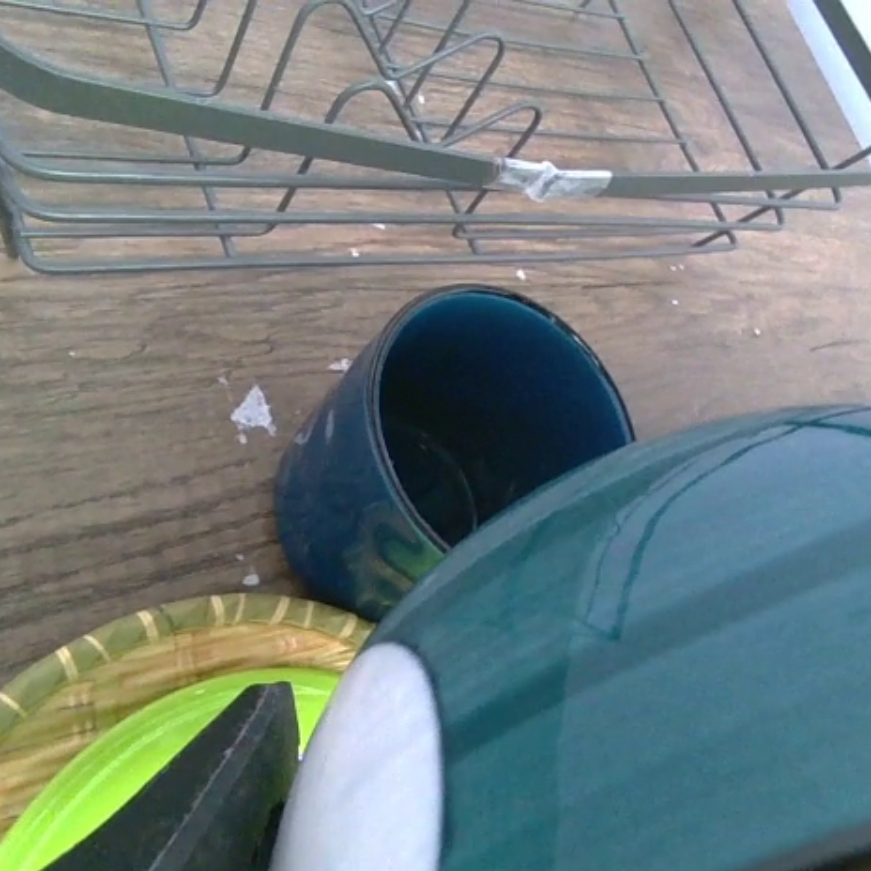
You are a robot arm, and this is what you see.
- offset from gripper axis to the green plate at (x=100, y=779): Left by 7.6 centimeters and down by 6.9 centimeters.
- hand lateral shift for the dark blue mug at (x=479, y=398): Right by 1.9 centimeters.
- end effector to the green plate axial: 5.1 centimeters.
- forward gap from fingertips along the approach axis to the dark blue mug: 16.5 centimeters.
